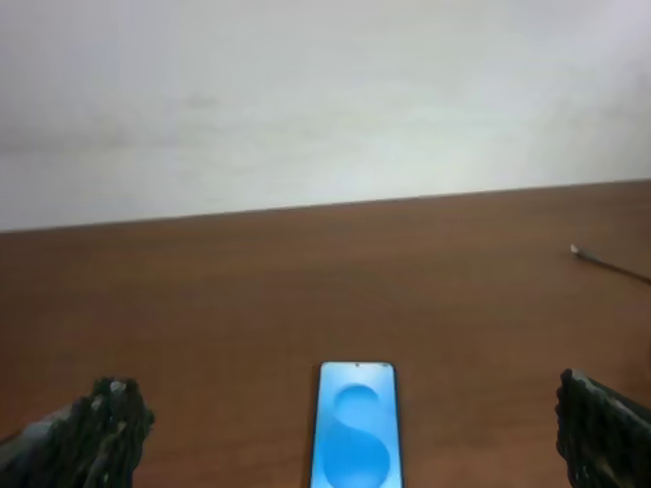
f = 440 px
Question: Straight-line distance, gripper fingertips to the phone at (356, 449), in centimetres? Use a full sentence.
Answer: The gap between the jaw tips and the phone at (356, 449) is about 30.4 centimetres.

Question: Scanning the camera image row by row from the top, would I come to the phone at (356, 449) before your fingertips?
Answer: No.

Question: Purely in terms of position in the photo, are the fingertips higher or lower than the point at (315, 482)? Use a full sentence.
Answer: The fingertips are higher in the photo.

